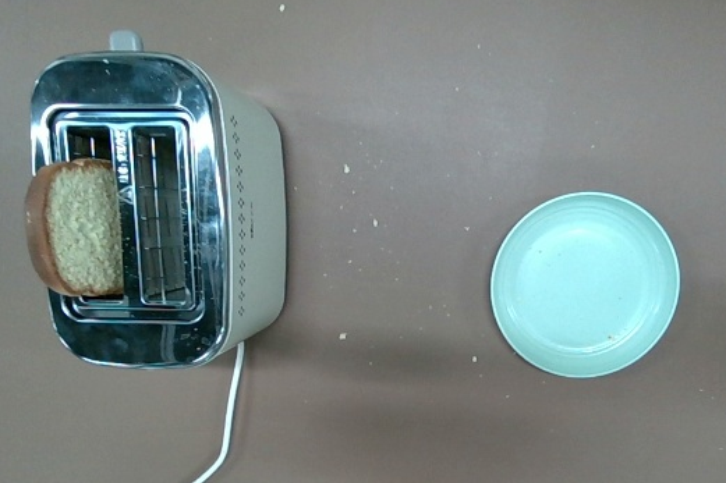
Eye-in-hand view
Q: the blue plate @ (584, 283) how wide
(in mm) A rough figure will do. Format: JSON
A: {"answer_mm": 198}
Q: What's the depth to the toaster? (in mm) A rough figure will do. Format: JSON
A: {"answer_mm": 408}
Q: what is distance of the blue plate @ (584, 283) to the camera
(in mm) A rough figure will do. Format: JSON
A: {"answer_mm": 581}
